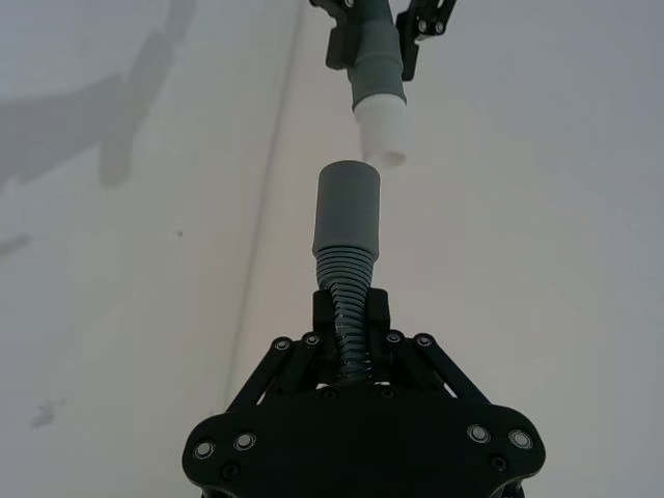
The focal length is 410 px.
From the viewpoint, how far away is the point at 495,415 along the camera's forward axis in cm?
10.6

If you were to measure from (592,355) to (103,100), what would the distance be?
49.4cm

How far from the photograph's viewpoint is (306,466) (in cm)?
9.7

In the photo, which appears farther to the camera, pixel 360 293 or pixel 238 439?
pixel 360 293

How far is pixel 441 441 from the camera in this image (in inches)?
3.99

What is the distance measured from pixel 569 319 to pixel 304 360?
39.4cm

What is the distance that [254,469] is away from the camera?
0.095m

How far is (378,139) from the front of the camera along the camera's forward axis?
0.585 feet

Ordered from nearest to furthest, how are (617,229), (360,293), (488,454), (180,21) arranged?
(488,454)
(360,293)
(180,21)
(617,229)

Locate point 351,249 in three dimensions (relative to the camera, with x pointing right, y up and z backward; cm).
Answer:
(0.9, 0.0, -16.9)

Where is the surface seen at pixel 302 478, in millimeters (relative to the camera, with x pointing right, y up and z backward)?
(-6, -54, -95)

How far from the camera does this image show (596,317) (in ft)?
1.377

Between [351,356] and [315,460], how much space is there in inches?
2.10

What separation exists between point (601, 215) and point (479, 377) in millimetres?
219

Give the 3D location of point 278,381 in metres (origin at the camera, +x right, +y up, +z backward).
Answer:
(-0.016, -0.043, -0.132)

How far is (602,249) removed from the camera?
1.358 feet

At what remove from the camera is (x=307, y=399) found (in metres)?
0.113

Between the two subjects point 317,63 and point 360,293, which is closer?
point 360,293

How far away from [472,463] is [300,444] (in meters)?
0.041

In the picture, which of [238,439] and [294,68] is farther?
[294,68]

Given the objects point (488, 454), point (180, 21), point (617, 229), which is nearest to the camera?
point (488, 454)

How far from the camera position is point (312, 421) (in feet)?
0.349

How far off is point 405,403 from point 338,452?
0.023m
